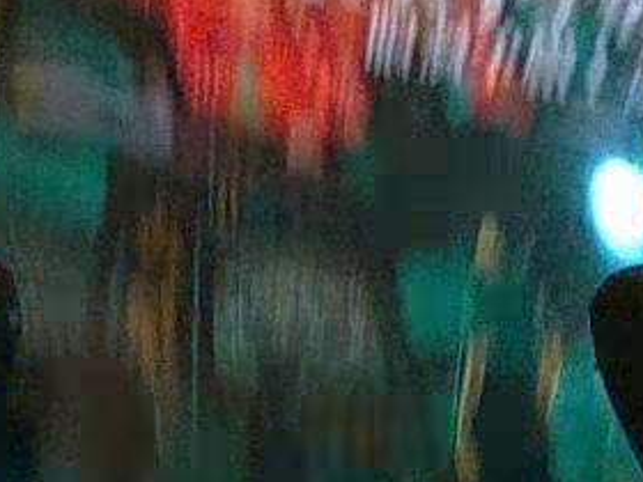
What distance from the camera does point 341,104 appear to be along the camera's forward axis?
0.158 m

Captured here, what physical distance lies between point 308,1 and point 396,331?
0.062m

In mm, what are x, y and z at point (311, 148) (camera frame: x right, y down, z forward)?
(-2, -15, 152)

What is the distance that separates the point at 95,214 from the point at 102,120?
0.016 metres

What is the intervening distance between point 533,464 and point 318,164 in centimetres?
5.6

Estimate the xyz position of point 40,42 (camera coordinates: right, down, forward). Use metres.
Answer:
(-0.045, -0.032, 0.145)

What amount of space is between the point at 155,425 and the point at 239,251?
0.029 metres

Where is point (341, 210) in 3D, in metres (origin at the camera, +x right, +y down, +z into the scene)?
(0.003, -0.005, 0.149)

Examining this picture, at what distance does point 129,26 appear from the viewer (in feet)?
0.497

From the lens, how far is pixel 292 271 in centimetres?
14.3

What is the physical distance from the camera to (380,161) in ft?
0.509

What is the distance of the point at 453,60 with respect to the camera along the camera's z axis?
0.169 metres

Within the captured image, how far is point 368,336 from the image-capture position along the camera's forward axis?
0.466 ft

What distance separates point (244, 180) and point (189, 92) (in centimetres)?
1.8

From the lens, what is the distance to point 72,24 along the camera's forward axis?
14.8 cm

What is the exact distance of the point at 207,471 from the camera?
5.05 inches

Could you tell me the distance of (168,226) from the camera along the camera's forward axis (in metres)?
0.140
